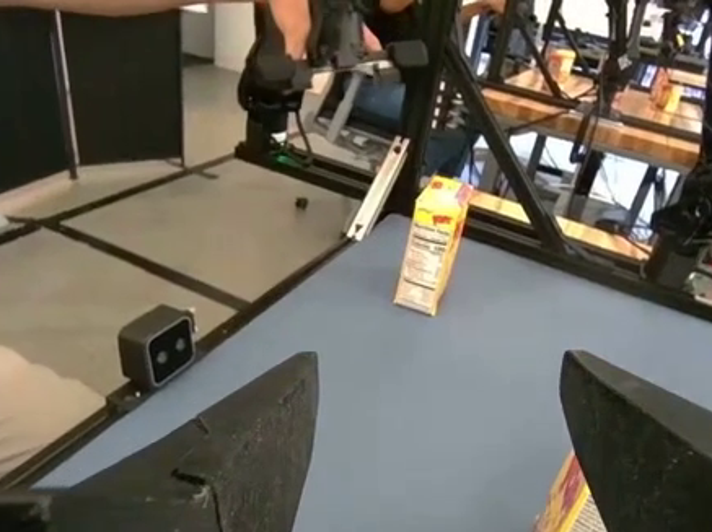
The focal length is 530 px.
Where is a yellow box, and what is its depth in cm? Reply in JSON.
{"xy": [440, 213], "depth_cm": 48.7}
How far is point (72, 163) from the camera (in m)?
2.582
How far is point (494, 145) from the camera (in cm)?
66.1
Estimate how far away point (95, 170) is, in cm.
269.9
